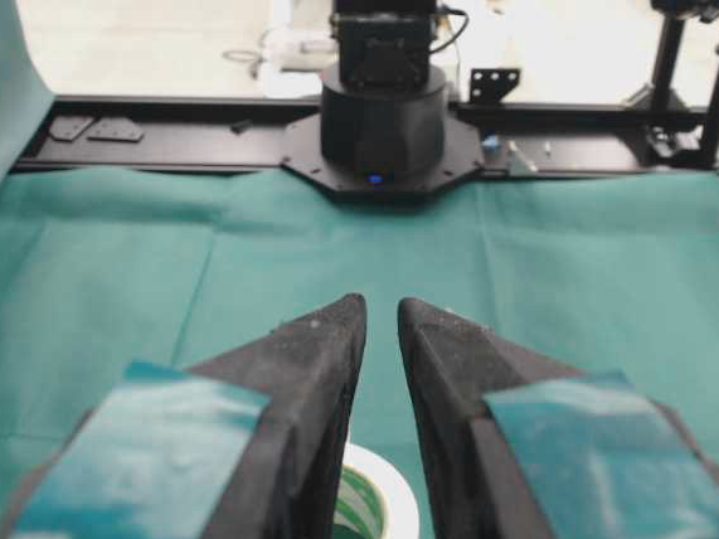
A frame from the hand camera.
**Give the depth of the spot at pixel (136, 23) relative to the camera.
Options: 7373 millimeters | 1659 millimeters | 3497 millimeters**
3497 millimeters

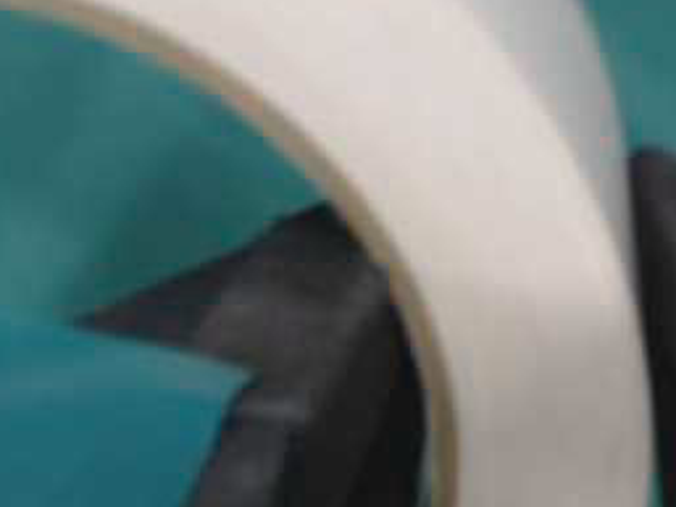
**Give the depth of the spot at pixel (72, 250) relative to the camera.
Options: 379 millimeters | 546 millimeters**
379 millimeters

